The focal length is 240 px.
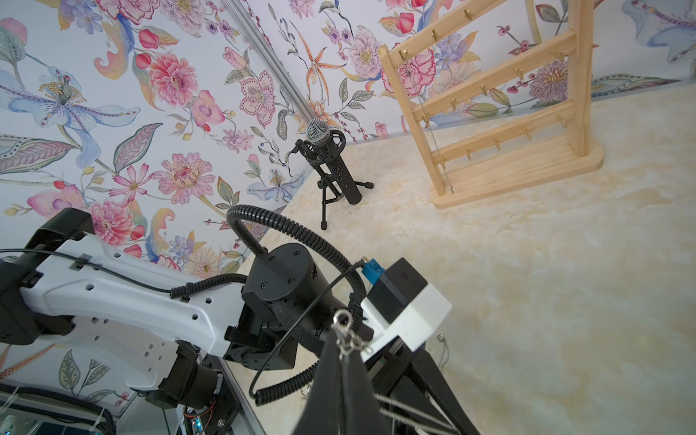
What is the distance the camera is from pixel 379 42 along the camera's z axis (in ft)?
1.981

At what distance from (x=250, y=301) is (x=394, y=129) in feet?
2.276

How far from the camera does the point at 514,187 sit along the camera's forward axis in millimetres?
401

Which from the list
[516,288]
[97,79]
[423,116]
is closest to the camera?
[516,288]

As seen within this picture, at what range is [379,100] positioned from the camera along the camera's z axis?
2.402 ft

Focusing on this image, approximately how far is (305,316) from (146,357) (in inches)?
12.46

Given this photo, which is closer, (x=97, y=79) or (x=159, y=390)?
(x=159, y=390)

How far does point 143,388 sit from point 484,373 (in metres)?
0.481

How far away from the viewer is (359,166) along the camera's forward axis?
76.6cm

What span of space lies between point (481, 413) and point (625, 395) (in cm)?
12.4

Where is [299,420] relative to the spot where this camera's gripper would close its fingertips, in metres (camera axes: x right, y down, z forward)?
(-0.010, -0.003, -0.036)

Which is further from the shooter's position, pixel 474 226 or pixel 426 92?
pixel 426 92

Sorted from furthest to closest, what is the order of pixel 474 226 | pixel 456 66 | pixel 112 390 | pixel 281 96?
pixel 281 96 > pixel 112 390 > pixel 456 66 > pixel 474 226

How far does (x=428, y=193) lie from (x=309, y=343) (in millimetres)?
398

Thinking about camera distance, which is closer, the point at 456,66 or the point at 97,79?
the point at 456,66

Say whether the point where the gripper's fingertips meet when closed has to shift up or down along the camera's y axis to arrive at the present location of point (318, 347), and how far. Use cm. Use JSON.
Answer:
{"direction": "down", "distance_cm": 6.7}

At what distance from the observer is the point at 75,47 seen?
0.559 metres

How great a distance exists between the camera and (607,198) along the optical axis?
323mm

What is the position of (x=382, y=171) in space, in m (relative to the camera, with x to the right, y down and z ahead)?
(0.118, -0.096, 0.669)

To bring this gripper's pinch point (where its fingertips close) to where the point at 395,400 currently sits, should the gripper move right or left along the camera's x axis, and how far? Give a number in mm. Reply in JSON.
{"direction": "right", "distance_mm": 39}

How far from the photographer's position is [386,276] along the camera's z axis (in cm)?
17.3

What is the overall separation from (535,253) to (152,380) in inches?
22.63

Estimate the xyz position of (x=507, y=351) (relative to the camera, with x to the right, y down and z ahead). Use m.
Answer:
(0.196, 0.156, 0.284)

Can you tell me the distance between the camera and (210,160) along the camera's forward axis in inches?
30.04

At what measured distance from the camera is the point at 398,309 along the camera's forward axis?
0.542 feet

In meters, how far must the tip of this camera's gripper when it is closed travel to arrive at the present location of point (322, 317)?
0.133

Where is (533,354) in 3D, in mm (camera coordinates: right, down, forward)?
(216, 151, 270)
